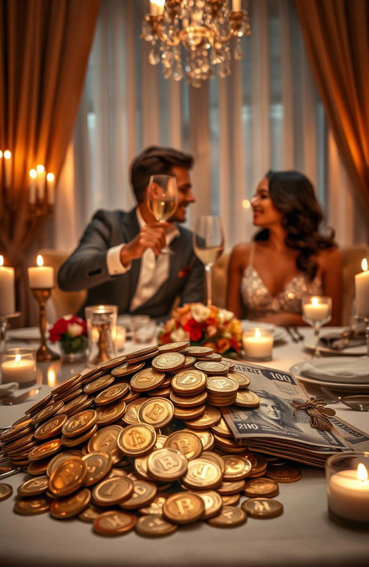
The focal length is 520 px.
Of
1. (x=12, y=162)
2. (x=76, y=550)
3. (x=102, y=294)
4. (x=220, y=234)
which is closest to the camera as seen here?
(x=76, y=550)

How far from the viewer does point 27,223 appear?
12.6 ft

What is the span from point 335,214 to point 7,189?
2.45m

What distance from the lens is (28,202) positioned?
149 inches

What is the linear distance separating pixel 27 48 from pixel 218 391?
12.2 feet

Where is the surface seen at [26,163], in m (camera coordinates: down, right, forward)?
(-0.87, -1.15, 3.79)

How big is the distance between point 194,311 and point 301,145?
301 centimetres

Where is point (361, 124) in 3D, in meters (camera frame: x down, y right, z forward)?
(-1.14, 1.28, 3.75)

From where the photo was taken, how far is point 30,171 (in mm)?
3531

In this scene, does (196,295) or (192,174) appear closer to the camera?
(196,295)

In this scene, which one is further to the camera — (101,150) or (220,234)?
(101,150)

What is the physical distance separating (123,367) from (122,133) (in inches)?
136

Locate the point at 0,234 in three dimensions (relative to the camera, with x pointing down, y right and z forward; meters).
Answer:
(-0.35, -1.32, 3.74)

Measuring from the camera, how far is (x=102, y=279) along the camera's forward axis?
84.4 inches

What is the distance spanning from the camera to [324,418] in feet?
2.61

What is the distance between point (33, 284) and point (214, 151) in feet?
9.29

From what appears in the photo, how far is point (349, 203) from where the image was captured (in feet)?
13.1

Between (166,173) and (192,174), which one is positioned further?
(192,174)

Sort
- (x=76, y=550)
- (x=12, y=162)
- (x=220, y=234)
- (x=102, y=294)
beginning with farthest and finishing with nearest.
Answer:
(x=12, y=162), (x=102, y=294), (x=220, y=234), (x=76, y=550)

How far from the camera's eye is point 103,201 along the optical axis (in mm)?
4051

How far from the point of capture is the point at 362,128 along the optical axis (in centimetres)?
376

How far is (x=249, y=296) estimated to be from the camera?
9.97ft

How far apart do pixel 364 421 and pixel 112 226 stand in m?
2.10
